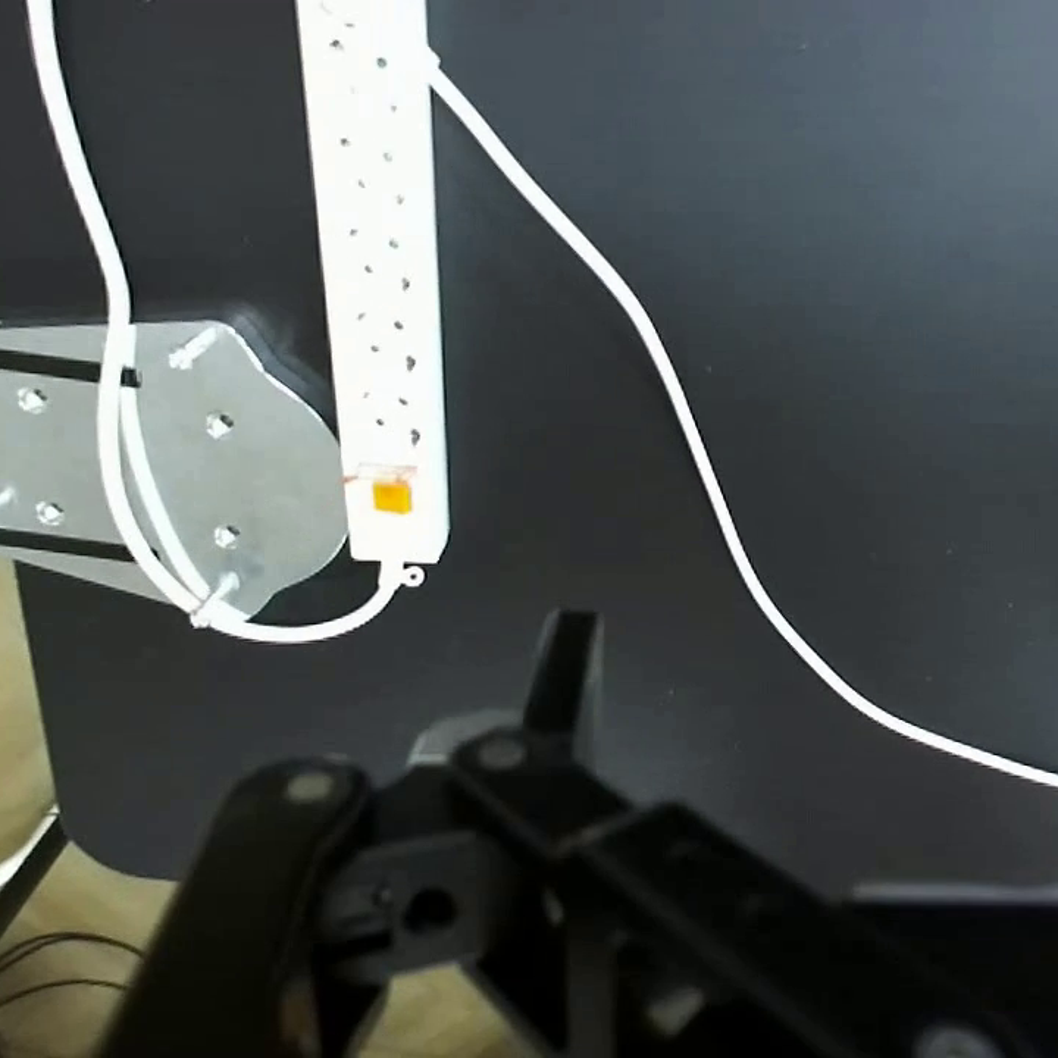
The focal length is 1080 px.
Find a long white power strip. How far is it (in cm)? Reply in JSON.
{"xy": [387, 263], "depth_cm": 55.2}
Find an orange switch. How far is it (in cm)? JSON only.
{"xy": [391, 497], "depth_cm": 59.5}
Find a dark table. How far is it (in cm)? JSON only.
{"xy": [997, 369], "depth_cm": 59.6}
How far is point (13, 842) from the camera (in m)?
1.759
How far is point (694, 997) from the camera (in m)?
0.085
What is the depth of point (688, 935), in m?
0.083
